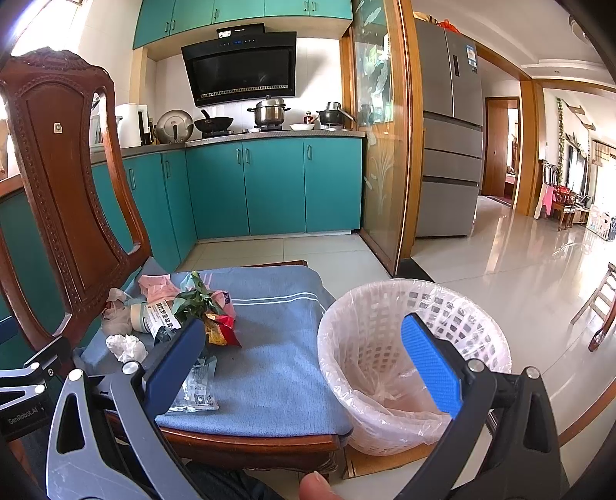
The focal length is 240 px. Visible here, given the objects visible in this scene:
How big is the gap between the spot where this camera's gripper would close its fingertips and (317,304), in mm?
299

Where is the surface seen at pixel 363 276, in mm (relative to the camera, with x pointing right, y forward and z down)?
(336, 1330, 155)

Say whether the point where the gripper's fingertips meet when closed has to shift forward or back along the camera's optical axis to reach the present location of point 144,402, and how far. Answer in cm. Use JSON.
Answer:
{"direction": "back", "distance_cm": 7.8}

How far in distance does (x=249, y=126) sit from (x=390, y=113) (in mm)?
1213

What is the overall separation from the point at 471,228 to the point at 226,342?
7.212 ft

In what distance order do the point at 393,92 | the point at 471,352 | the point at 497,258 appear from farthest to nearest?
1. the point at 497,258
2. the point at 393,92
3. the point at 471,352

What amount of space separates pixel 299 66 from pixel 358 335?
88.04 inches

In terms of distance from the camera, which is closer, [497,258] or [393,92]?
[393,92]

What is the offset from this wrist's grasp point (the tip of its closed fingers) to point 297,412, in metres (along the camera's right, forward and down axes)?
(-0.010, 0.101, 0.153)

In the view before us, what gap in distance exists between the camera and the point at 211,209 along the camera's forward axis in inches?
64.59

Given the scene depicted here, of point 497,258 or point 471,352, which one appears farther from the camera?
point 497,258

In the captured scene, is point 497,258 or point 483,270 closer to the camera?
point 483,270

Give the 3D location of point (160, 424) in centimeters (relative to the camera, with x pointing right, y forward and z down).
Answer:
(-17.7, 18.9, 21.4)

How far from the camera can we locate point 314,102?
1.837 m

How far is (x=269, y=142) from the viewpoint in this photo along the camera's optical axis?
4.902ft

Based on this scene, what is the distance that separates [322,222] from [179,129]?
4.501 feet

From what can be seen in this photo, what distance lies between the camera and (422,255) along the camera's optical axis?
60.84 inches

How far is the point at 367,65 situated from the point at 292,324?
176.7 centimetres

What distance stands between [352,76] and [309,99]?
44.2 centimetres

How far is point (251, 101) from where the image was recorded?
1.729 metres

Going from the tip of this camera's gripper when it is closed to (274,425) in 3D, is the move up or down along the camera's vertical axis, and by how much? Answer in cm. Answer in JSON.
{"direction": "down", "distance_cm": 16.2}

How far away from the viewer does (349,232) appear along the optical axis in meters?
1.882

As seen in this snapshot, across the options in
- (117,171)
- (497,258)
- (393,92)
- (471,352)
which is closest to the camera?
(471,352)

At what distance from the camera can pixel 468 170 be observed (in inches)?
59.38

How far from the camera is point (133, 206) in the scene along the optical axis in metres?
0.460

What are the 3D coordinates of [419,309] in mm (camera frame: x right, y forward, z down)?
(212, 393, 110)

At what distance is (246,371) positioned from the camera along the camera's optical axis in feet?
0.949
